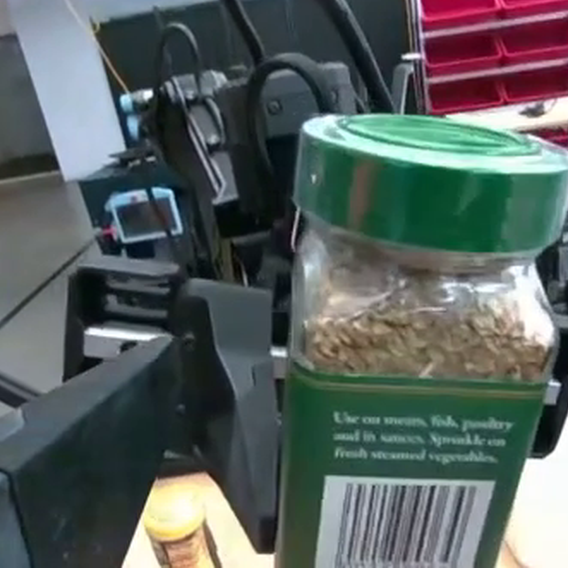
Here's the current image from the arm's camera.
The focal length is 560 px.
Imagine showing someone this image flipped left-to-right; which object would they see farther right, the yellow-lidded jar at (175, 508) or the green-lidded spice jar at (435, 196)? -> The yellow-lidded jar.
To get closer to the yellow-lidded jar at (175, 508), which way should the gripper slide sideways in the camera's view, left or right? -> Left.
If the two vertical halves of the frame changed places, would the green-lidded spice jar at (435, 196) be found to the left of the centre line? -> Yes.
